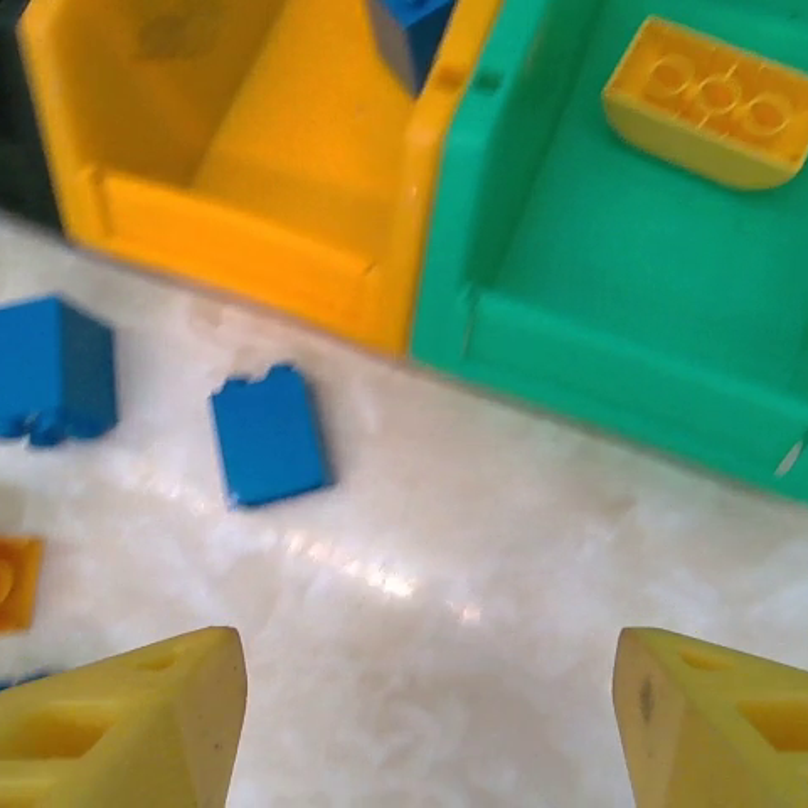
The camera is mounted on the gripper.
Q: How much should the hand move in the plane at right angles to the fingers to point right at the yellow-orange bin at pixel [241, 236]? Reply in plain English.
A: That's 54 mm left and 34 mm up.
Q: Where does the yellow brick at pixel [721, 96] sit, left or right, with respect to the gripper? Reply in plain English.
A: Right!
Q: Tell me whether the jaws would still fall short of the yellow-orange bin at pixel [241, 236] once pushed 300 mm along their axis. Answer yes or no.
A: no
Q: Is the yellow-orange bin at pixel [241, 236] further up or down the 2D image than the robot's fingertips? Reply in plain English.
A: The yellow-orange bin at pixel [241, 236] is further up in the 2D image.
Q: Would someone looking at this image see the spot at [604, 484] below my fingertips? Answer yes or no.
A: No.
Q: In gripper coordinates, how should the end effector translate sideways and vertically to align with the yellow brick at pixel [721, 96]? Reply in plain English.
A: It's 94 mm right and 72 mm up in the gripper's frame.
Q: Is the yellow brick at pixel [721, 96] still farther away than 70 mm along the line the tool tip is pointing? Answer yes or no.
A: yes
